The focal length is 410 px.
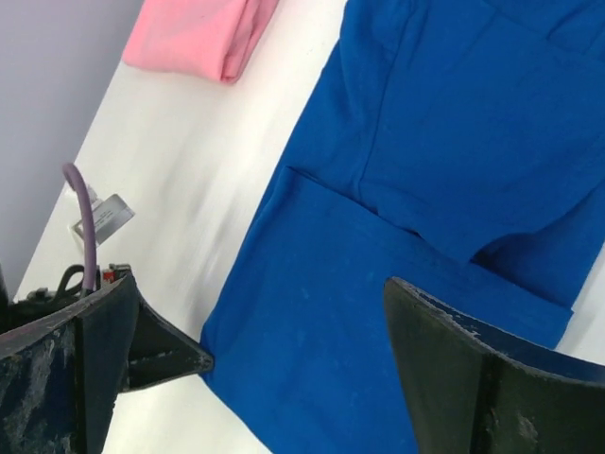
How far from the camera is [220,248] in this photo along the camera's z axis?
0.40 meters

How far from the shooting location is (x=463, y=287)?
0.892 ft

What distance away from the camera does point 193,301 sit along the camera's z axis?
0.41 m

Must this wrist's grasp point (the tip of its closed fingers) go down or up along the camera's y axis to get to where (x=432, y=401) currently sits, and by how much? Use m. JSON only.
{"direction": "down", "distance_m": 0.024}

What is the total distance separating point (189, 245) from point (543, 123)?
327 mm

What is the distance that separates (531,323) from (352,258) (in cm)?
12.5

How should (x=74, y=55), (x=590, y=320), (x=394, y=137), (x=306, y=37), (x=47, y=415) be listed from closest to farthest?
(x=47, y=415)
(x=590, y=320)
(x=394, y=137)
(x=306, y=37)
(x=74, y=55)

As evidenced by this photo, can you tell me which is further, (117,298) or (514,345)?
(117,298)

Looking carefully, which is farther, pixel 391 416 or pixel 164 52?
pixel 164 52

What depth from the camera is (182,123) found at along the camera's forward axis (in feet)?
1.58

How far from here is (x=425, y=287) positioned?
0.938ft

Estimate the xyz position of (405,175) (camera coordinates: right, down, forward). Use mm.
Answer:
(77, -39, 317)

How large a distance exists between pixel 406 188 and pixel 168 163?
0.29 meters

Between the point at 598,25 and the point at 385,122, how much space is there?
0.474 feet

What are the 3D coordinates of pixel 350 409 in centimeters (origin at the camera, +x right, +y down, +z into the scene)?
(3.3, 12.9, 29.1)

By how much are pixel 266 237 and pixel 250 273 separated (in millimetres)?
36

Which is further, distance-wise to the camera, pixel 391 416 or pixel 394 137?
pixel 394 137

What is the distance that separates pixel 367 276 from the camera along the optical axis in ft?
1.02

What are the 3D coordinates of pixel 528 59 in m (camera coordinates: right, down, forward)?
(0.155, -0.115, 0.292)

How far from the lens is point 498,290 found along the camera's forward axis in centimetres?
26.0

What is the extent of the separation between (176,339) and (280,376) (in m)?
0.10

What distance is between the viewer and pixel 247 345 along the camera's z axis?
349mm

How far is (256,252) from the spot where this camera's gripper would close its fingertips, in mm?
224

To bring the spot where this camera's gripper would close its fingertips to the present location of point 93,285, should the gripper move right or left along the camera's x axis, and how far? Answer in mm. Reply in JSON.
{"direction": "left", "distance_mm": 139}

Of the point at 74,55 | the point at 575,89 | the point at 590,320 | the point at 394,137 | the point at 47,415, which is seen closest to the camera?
the point at 47,415

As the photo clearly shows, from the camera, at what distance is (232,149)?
0.43 meters

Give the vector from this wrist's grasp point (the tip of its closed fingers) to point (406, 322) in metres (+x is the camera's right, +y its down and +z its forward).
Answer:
(0.047, 0.008, -0.021)
